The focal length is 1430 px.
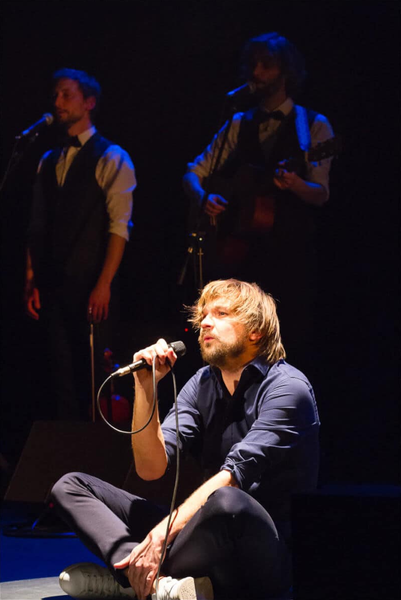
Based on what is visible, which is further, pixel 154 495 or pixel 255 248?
pixel 255 248

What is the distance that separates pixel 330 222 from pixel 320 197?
199 millimetres

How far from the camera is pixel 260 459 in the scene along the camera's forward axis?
479 centimetres

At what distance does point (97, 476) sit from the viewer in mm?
7375

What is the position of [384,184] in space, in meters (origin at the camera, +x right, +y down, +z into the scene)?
(1.11, -0.70, 8.66)

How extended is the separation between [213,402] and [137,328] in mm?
4542

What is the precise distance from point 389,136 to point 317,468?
154 inches

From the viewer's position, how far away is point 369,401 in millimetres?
8391

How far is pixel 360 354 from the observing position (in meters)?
8.46

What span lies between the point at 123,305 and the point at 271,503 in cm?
527

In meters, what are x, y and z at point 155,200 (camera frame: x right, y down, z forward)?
(-0.32, -0.72, 10.33)

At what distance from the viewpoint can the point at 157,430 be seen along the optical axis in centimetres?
512

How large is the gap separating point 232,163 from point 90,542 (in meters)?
5.12

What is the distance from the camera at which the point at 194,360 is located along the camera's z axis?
9297 mm

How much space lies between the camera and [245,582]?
462 centimetres

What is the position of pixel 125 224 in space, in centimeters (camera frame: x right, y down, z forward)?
(-55, -55, 1040)

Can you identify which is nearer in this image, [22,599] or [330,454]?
[22,599]

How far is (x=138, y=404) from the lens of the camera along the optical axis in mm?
5117

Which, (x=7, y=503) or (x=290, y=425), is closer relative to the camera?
(x=290, y=425)

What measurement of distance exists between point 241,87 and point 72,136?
68.8 inches

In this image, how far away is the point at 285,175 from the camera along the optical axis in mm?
9125

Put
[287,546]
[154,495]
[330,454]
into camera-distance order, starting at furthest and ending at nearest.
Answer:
[330,454] → [154,495] → [287,546]

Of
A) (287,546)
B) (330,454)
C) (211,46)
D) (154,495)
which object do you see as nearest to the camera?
(287,546)
